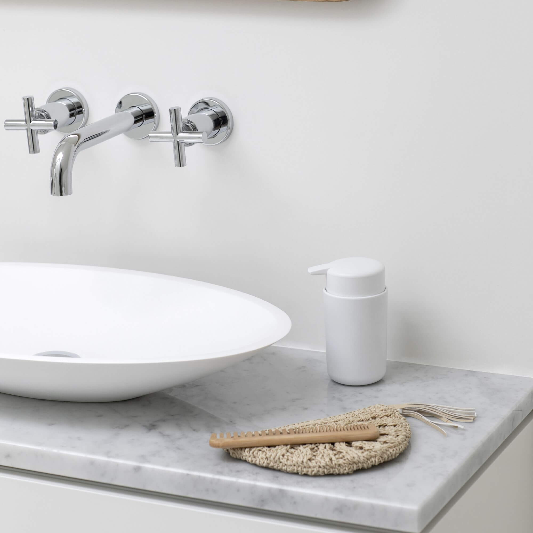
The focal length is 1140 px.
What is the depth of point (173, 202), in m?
1.54
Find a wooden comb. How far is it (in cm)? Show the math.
Pixel: (295, 436)
Endpoints: (209, 442), (378, 431)
Apparent size = sqrt((378 - 209)**2 + (442 - 431)**2) = 169 px
Physical size ~ 17.3 cm
Distance = focal length * physical size / apparent size = 1140 * 17.3 / 169 = 116.7 cm
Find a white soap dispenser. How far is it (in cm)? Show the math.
Pixel: (355, 319)
Endpoints: (351, 257), (358, 384)
Apparent size = sqrt((358 - 351)**2 + (384 - 257)**2) = 127 px
Physical size ~ 14.9 cm
Distance = focal length * physical size / apparent size = 1140 * 14.9 / 127 = 133.7 cm
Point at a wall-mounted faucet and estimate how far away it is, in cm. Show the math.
Pixel: (123, 120)
Endpoints: (5, 128), (232, 120)
Apparent size = sqrt((232 - 5)**2 + (128 - 120)**2) = 227 px
Physical size ~ 29.1 cm
Distance = focal length * physical size / apparent size = 1140 * 29.1 / 227 = 146.1 cm
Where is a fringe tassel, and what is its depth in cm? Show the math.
Pixel: (437, 413)
Endpoints: (391, 406), (475, 418)
Apparent size = sqrt((475 - 391)**2 + (418 - 406)**2) = 85 px
Physical size ~ 9.3 cm
Distance = focal length * physical size / apparent size = 1140 * 9.3 / 85 = 124.7 cm
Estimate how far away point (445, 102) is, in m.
1.37
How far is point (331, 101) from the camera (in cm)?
142.1
